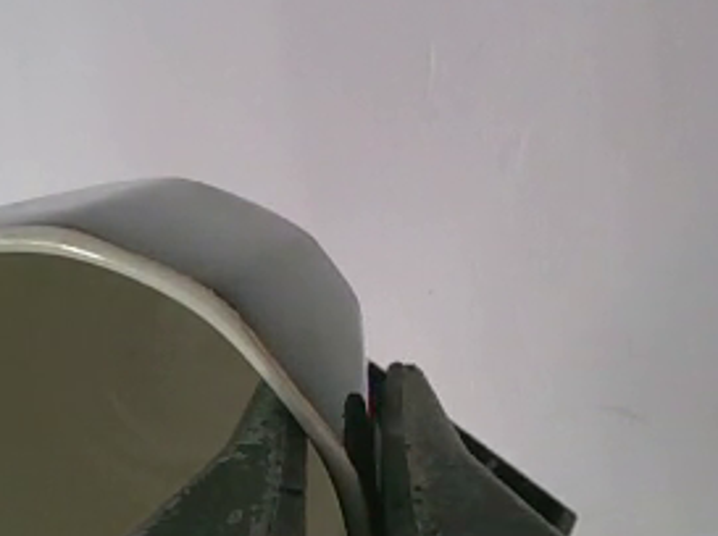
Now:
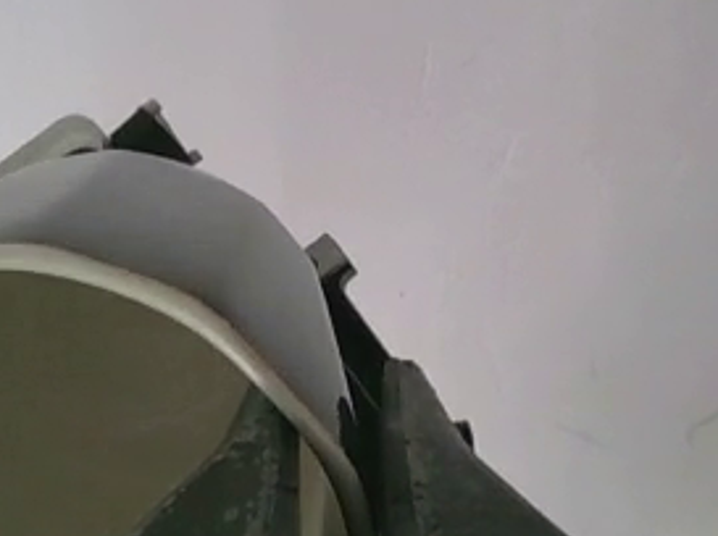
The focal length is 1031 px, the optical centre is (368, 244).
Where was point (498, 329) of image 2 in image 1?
[521, 317]
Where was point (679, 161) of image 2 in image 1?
[687, 133]
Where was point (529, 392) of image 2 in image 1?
[558, 376]
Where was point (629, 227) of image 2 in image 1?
[643, 203]
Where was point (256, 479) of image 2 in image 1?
on the gripper
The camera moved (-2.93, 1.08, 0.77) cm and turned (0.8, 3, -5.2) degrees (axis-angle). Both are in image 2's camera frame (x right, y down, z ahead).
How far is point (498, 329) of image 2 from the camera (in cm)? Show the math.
Match in image 1: (521, 317)
Lens distortion: small
With the camera's turn undone = (521, 317) rotated by (-0.8, -3, 5.2) degrees = (459, 342)
Shift in x = 459 - 498 = -39 px
Pixels from centre = 459 - 368 = 91 px
Depth = (focal length * move right - pixels from centre * move ahead) / shift = (1031 * (-2.93) - 91 * 0.77) / (-39) = (-3020.83 - 70.07) / (-39) = -3090.9 / (-39) = 79.3 cm
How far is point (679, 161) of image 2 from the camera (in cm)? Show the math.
Match in image 1: (687, 133)
Lens distortion: small
With the camera's turn undone = (687, 133) rotated by (-0.8, -3, 5.2) degrees = (636, 176)
Shift in x = 636 - 679 = -43 px
Pixels from centre = 636 - 368 = 268 px
Depth = (focal length * move right - pixels from centre * move ahead) / shift = (1031 * (-2.93) - 268 * 0.77) / (-43) = (-3020.83 - 206.36) / (-43) = -3227.19 / (-43) = 75.1 cm
